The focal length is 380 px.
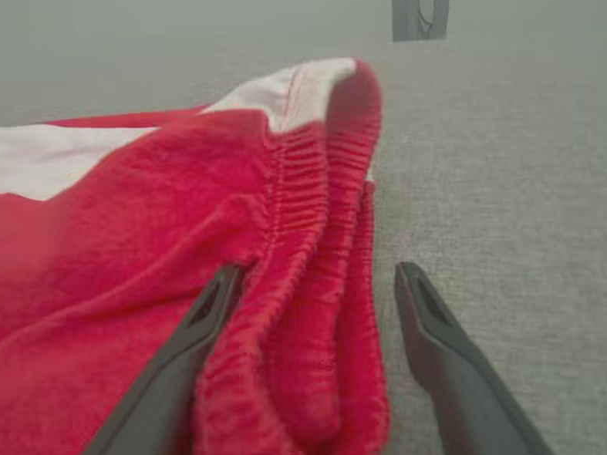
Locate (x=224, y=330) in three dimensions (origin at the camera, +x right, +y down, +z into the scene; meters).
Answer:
(-0.017, 0.022, 0.081)

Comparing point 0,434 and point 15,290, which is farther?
point 15,290

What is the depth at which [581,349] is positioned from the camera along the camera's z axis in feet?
0.29

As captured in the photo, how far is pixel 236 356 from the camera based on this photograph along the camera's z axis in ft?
0.24

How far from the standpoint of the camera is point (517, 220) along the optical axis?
0.396 feet

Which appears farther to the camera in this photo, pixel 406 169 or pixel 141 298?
pixel 406 169

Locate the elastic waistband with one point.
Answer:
(313, 188)

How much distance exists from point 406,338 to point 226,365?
0.137 feet

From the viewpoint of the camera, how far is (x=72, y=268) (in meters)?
0.11

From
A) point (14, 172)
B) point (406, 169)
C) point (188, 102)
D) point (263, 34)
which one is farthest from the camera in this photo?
point (263, 34)

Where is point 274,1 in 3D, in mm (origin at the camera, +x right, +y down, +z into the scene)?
(-40, -303, 517)

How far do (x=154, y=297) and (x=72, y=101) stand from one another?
22.6 centimetres

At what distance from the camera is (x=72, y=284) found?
112mm

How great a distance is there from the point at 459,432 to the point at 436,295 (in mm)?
33

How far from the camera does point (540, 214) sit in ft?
0.40

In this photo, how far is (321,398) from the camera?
0.257 ft

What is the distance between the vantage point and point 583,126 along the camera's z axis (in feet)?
0.49

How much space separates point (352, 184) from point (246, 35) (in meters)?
0.53
